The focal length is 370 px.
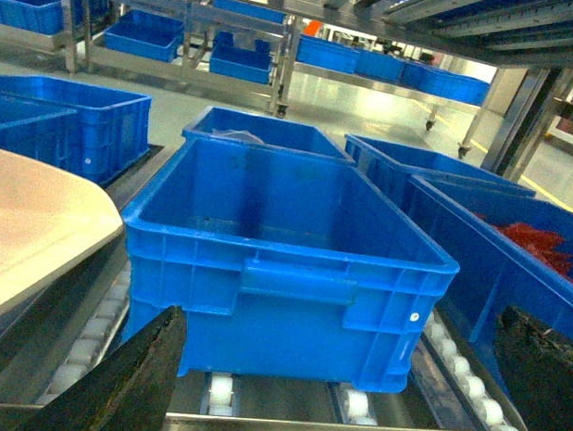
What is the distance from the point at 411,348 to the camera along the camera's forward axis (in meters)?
0.396

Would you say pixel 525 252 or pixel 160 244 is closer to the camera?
pixel 160 244

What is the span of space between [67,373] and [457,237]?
0.565m

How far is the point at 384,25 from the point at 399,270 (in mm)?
927

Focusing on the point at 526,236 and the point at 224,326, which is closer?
the point at 224,326

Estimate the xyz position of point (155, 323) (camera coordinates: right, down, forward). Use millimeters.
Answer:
(-31, 26, 88)

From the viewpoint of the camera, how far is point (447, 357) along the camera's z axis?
1.702 ft

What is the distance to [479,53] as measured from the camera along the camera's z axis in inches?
42.99

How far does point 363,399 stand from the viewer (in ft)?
1.300

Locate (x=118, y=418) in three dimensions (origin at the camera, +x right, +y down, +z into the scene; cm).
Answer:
(-3.2, 3.9, 6.9)

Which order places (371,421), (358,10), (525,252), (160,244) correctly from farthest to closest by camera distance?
(358,10), (525,252), (371,421), (160,244)

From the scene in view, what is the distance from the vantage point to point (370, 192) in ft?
2.009

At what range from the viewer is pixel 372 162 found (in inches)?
37.30

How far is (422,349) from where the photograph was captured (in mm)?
468

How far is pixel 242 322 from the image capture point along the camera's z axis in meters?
0.350

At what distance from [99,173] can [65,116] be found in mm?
159

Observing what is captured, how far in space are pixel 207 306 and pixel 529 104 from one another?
1.045 meters

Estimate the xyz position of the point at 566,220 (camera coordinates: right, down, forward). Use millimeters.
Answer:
(609, 10, 778)

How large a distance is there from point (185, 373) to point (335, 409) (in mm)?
165

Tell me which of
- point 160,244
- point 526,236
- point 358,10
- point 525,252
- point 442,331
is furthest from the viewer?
point 358,10

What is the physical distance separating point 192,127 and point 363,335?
0.548 m

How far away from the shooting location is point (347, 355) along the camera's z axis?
15.05 inches
